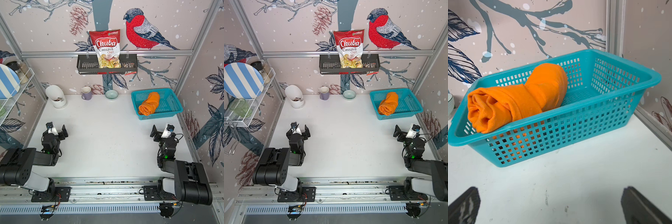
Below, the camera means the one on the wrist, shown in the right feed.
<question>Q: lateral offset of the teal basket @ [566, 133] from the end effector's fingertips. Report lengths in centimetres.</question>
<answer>3.0 cm right.</answer>
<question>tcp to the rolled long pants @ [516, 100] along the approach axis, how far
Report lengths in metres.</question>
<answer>About 0.143 m.</answer>
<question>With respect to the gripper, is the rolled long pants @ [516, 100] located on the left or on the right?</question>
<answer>Left.</answer>
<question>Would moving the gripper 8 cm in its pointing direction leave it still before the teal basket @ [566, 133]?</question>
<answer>Yes.</answer>
